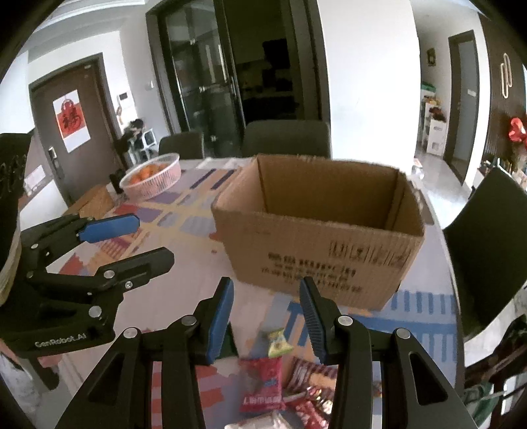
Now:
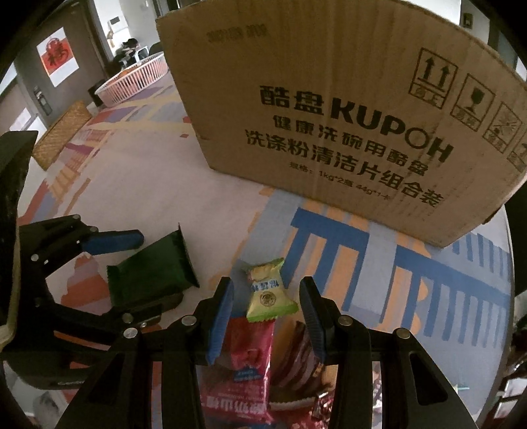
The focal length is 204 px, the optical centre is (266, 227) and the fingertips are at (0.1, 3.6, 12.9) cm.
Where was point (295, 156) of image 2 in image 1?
[286, 278]
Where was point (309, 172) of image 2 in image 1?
[294, 284]
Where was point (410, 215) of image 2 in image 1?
[350, 298]
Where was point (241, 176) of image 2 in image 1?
[257, 285]
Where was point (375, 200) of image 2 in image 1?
[329, 293]
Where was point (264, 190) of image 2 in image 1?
[271, 292]
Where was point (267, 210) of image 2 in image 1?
[273, 304]
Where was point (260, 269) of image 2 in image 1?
[273, 333]
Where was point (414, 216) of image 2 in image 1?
[353, 298]
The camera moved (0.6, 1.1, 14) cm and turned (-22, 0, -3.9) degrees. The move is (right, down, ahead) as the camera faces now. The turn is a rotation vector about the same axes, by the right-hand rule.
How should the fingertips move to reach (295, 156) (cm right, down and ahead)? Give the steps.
Match in image 1: (286, 278)
Lens distortion: too large to triangulate
Depth: about 12.2 cm
Right of the camera: about 1.8 cm
Down from the camera: about -4.4 cm
Offset = (right, down, depth) - fingertips = (1.8, -4.4, 12.2) - (0.1, 3.6, 12.9) = (1.7, -8.0, -0.7) cm
Between the fingers? no
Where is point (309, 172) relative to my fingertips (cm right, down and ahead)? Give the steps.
Match in image 1: (294, 284)
Lens distortion: too large to triangulate
Depth: about 13.0 cm
Right of the camera: about 2.9 cm
Down from the camera: about -3.7 cm
Offset = (right, down, depth) - fingertips = (2.9, -3.7, 13.0) - (0.1, 3.6, 12.9) = (2.8, -7.3, 0.1) cm
Between the fingers? no
